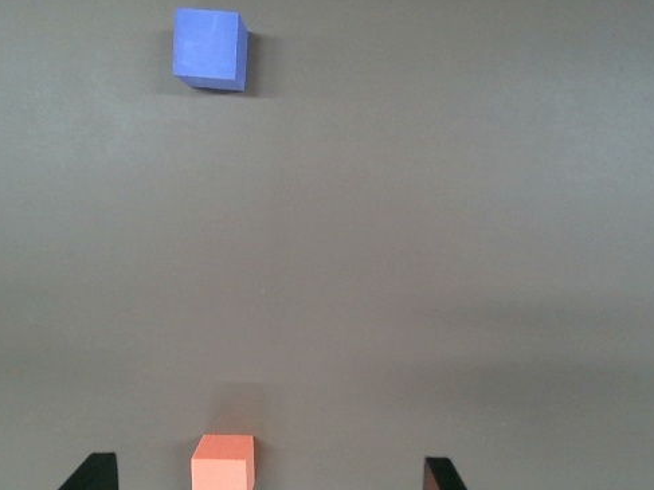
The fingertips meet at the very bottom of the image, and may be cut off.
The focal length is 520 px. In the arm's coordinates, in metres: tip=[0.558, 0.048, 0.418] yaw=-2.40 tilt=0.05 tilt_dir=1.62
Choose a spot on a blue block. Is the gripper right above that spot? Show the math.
Blue block: at (208, 54)
Spot straight below the gripper: (307, 273)
Error right in the image: about -0.089 m
Error up in the image: about 0.217 m
Image right, in the arm's axes = (cos(yaw), sin(yaw)) = (cos(-2.40), sin(-2.40)) = (-0.737, -0.675)
Image up, in the arm's axes = (-sin(yaw), cos(yaw)) = (0.675, -0.737)
Move = error right * image right + error up * image up = -0.089 * (-0.737, -0.675) + 0.217 * (0.675, -0.737) = (0.212, -0.100) m
Goal = tip + move = (0.558, 0.048) + (0.212, -0.100) = (0.770, -0.052) m
Distance to move = sqrt(0.212^2 + (-0.100)^2) = 0.234 m
Lined up (within 0.02 m)? 0.234 >= 0.02, so no
